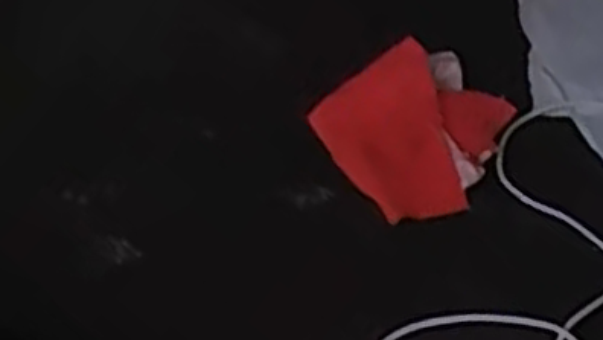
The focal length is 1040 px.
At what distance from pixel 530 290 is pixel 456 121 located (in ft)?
0.388

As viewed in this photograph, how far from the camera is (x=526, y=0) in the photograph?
0.725 m

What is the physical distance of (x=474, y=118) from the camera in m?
0.631

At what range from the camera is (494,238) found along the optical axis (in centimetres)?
58.3

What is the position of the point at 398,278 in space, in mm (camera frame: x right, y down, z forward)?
(56, 62, 597)

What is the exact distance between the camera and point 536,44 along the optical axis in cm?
69.3

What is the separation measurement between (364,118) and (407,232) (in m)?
0.077

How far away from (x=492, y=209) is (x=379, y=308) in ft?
0.286

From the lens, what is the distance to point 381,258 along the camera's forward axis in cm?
60.2

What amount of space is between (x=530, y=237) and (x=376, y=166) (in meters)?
0.100

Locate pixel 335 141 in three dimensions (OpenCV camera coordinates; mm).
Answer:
(21, -17, 624)

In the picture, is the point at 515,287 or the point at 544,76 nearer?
the point at 515,287

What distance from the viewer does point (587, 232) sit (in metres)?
0.571

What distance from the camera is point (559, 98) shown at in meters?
0.652

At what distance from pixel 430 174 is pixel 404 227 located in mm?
36

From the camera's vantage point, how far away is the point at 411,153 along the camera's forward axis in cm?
61.5

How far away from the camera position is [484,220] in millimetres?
588

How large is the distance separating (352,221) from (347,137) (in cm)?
5.1

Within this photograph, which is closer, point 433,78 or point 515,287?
point 515,287

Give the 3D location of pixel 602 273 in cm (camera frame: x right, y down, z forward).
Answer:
(16.3, 5.6, 54.9)
